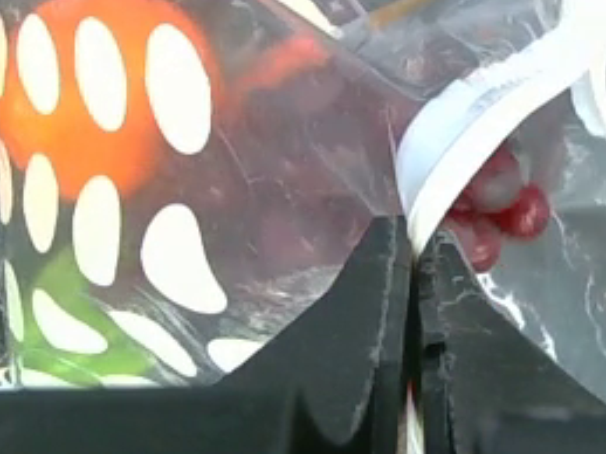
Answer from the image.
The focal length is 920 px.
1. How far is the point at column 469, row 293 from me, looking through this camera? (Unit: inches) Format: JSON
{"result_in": 4.1}
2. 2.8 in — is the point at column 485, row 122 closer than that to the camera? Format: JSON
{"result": false}
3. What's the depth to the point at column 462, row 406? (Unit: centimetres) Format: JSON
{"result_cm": 7.4}
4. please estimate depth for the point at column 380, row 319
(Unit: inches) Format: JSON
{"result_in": 3.8}
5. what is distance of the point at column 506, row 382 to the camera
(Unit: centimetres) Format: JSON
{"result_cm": 8.1}
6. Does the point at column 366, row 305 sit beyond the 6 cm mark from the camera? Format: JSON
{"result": true}
